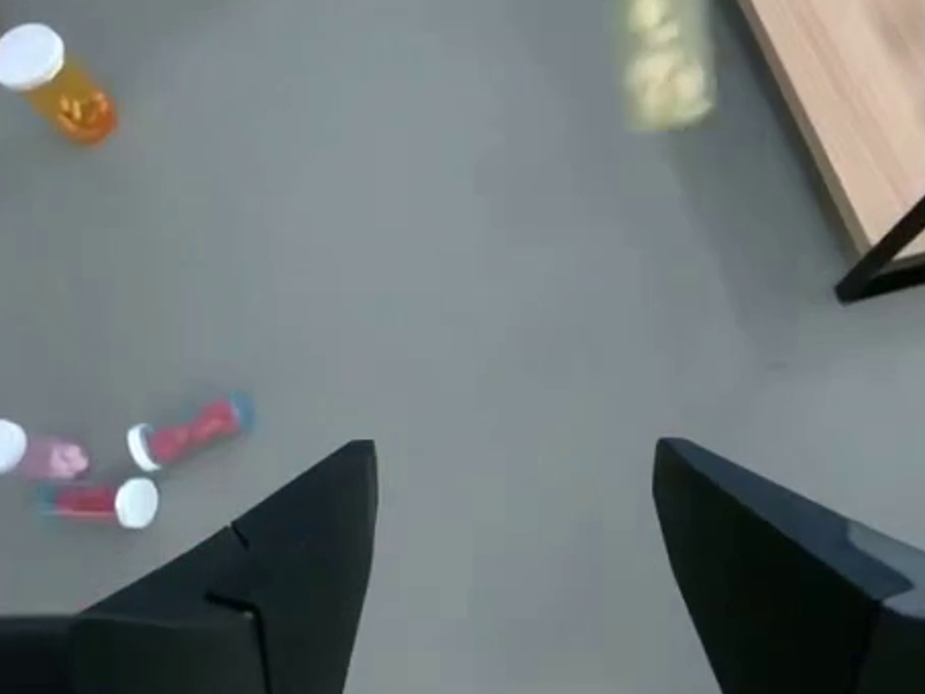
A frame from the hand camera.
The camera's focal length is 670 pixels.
please estimate depth for the pink bottles located at (56, 460) -> 37.2 centimetres
what's the forward distance to the orange bottle located at (56, 84) from the fingertips along the approach axis -> 35.0 centimetres
How far do I shift left or right to line up with the orange bottle located at (56, 84)? -> 26.9 centimetres left
